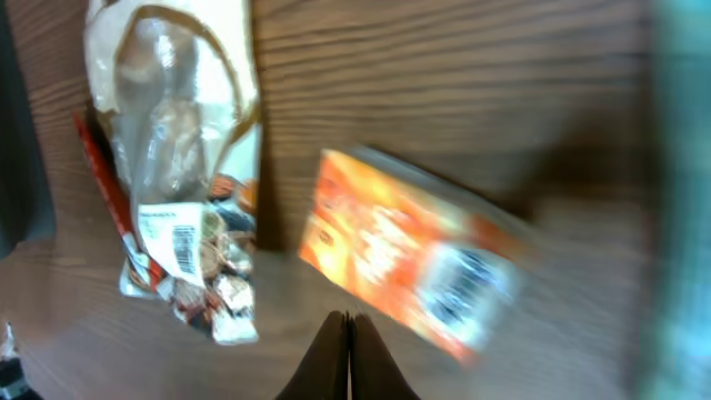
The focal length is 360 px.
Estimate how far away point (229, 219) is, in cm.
16.4
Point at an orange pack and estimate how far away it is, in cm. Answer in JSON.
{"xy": [411, 242], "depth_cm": 12.1}
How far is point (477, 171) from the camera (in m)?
0.13
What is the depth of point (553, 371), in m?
0.13
